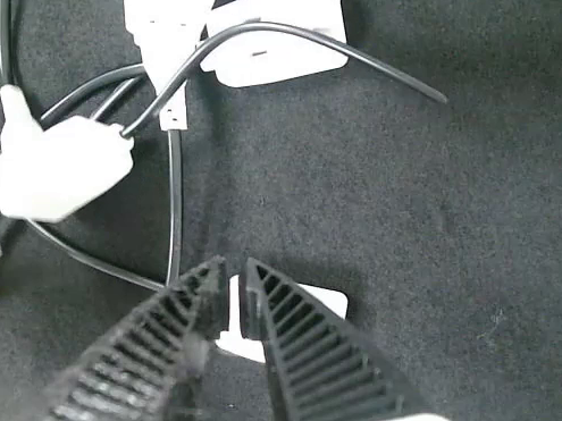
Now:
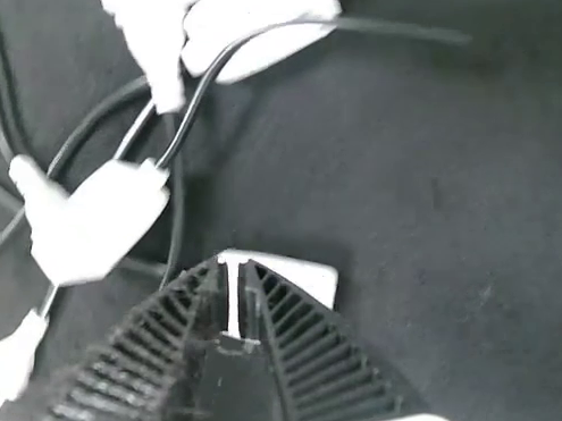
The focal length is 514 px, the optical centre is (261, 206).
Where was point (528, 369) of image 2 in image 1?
[540, 395]
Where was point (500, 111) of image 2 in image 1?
[510, 137]
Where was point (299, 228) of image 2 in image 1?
[309, 251]
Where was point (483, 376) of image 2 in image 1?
[494, 402]
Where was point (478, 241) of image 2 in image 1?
[489, 265]
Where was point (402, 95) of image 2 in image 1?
[412, 121]
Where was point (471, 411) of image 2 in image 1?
out of view
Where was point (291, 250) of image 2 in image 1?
[301, 272]
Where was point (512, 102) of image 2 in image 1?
[522, 128]
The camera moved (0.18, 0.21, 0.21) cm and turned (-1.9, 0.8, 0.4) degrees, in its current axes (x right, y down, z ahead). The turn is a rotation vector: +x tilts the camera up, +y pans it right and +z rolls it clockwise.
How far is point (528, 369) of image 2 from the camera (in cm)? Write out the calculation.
In image 1: (540, 395)
Lens distortion: small
Corrected for the turn = (540, 395) rotated by (1.9, -0.8, -0.4) degrees = (529, 373)
Disparity in y = 373 - 369 = 4 px, too small to triangulate
Estimated depth ≈ 19.8 cm
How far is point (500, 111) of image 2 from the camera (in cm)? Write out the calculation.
In image 1: (510, 137)
Lens distortion: small
Corrected for the turn = (510, 137) rotated by (1.9, -0.8, -0.4) degrees = (502, 118)
Disparity in y = 118 - 111 = 7 px, too small to triangulate
Estimated depth ≈ 18.5 cm
